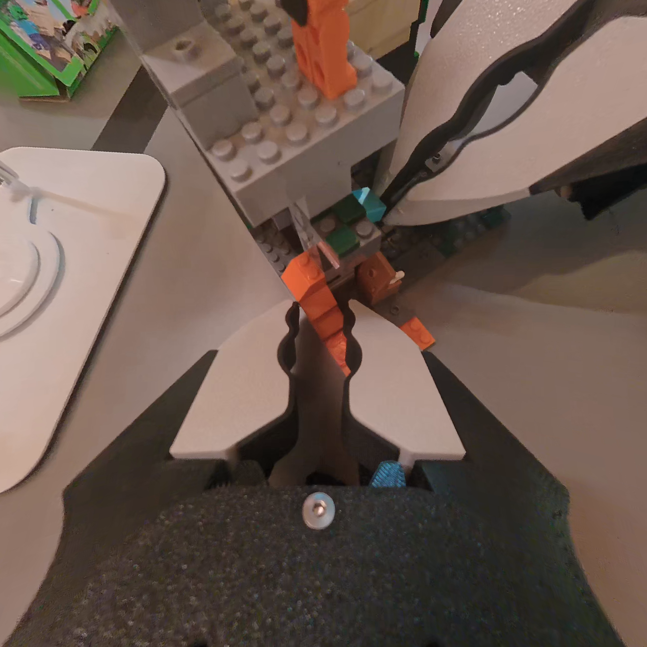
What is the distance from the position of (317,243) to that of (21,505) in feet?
0.66

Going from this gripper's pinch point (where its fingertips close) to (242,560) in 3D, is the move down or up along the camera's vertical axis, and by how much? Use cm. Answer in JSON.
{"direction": "down", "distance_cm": 4.7}

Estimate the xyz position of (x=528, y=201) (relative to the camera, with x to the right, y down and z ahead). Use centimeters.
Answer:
(12.1, -7.2, 16.0)

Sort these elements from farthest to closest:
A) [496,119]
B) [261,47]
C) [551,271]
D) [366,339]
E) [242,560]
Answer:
[496,119] → [551,271] → [366,339] → [261,47] → [242,560]

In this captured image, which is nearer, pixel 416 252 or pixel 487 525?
pixel 487 525

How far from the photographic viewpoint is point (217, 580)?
41mm

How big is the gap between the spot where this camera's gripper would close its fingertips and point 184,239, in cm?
10.8

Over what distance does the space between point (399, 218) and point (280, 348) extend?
0.08 metres

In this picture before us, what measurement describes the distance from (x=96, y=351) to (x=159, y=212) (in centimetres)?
10.0

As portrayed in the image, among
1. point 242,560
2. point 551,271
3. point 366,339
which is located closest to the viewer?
point 242,560

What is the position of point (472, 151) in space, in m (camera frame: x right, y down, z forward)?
(0.052, -0.060, 0.094)

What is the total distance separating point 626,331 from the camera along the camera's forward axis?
0.436 feet

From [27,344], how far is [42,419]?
0.05 m

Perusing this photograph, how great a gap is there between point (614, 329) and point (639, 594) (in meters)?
0.11

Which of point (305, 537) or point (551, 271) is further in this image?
point (551, 271)

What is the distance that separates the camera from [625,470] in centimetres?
11.6

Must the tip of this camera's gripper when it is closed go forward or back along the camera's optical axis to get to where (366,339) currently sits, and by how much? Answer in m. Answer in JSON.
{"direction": "back", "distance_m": 0.044}

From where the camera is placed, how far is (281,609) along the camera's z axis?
3.8 cm

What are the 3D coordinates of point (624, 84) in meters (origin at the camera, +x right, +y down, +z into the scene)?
(0.078, -0.062, 0.071)

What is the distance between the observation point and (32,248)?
0.582 feet

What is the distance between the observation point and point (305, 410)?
0.457ft

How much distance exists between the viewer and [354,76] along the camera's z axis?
64mm

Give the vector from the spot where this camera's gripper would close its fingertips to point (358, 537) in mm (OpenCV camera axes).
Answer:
(7, 45, -98)

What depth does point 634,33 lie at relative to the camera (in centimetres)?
6.8

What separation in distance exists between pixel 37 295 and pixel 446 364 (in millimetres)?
244

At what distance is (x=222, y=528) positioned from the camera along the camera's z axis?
0.05 meters
